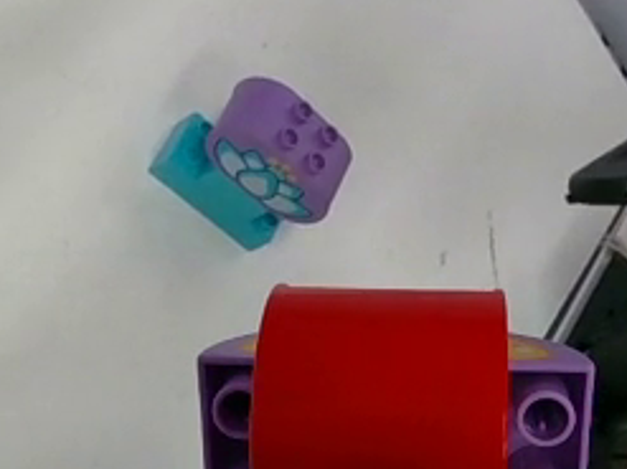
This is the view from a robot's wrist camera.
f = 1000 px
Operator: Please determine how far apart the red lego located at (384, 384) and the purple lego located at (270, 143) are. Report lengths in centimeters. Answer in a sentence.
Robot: The distance separating the red lego located at (384, 384) and the purple lego located at (270, 143) is roughly 32 cm.
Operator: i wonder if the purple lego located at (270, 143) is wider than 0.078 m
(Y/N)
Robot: N.
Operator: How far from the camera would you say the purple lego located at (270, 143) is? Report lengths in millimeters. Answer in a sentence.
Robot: The distance between the lens and the purple lego located at (270, 143) is 420 mm.
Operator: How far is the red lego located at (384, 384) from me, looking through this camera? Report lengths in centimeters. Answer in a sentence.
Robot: The range from the camera to the red lego located at (384, 384) is 12 cm.
